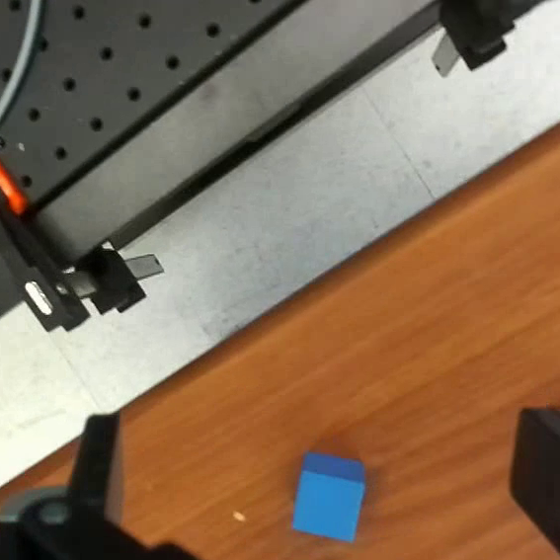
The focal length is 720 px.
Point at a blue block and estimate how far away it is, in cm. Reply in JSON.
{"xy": [332, 477], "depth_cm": 33.9}
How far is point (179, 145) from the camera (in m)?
0.40
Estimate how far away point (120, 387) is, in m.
1.27
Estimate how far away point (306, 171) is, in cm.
114.5
